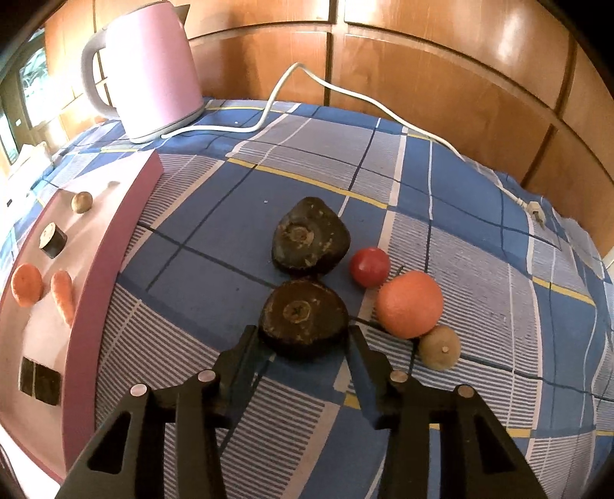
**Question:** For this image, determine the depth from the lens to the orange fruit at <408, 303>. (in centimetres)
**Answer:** Roughly 10.9 centimetres from the viewpoint.

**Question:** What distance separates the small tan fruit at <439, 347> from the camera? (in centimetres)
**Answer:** The depth is 10.4 centimetres.

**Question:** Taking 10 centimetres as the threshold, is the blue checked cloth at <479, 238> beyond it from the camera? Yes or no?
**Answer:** yes

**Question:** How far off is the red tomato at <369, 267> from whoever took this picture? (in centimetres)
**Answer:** It's 13.4 centimetres away.

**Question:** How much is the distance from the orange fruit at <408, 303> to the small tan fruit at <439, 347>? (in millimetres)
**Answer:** That's roughly 31 millimetres.

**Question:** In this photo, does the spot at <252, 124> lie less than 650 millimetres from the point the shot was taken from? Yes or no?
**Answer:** yes

